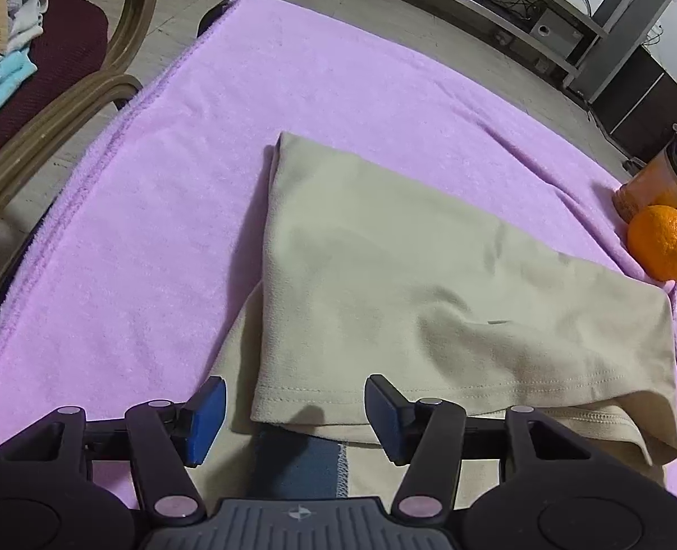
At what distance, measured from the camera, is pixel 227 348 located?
0.638 feet

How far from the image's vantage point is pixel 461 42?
5.692ft

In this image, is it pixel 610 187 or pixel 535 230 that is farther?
pixel 610 187

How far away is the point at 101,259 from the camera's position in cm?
20.3

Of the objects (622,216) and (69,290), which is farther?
(622,216)

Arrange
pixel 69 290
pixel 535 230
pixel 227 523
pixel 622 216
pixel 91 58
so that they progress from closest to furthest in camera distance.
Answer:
pixel 227 523, pixel 69 290, pixel 91 58, pixel 535 230, pixel 622 216

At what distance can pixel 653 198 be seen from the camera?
0.442 meters

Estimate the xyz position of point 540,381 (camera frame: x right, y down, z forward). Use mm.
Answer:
(110, 56, 203)

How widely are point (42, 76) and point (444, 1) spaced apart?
2.229 metres

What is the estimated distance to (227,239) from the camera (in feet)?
0.783

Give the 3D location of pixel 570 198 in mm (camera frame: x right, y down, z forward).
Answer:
(269, -89, 427)

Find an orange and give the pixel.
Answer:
(663, 242)

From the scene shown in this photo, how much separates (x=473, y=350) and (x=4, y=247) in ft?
2.284

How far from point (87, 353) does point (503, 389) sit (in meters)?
0.211

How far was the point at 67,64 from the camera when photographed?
23.2 centimetres

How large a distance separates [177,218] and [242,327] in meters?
0.084

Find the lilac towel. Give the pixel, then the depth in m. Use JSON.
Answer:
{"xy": [198, 203], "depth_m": 0.245}

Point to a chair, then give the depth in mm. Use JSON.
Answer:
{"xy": [35, 113], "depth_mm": 213}

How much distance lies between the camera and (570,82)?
6.349ft

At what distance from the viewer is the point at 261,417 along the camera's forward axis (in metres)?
0.171
